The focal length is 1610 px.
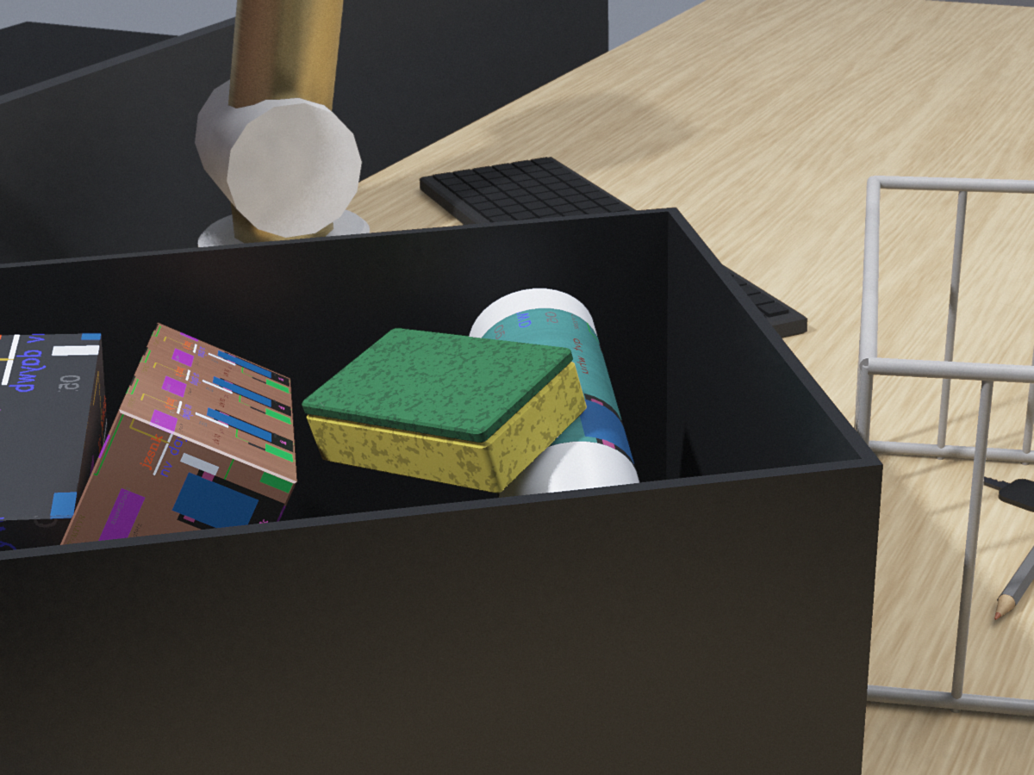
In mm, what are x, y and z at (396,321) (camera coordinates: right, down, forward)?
(-63, -35, 848)

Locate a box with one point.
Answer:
(191, 447)

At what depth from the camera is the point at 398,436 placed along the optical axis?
2.280ft

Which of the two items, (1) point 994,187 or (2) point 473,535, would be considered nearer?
(2) point 473,535

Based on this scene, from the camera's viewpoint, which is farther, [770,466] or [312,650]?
[770,466]

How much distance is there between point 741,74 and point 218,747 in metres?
1.34

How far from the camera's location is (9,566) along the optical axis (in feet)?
1.78

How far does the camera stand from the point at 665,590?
59.1 cm

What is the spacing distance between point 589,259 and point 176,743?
1.209 ft

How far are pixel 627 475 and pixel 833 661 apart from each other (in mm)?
131

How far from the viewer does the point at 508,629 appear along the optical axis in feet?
1.93

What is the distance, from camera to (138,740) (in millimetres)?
581

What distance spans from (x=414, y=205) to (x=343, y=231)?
0.17 metres

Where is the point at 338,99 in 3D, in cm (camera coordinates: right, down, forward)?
(-19.5, -31.5, 176.3)

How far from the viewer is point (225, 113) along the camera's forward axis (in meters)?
1.20

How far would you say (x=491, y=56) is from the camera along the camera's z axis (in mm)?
2053

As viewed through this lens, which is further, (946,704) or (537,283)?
(537,283)

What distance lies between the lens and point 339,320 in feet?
2.76
